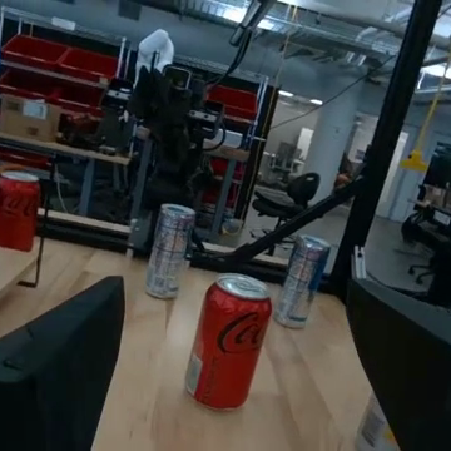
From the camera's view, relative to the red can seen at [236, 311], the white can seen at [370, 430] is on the right.
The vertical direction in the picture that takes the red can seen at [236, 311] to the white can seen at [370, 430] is down.
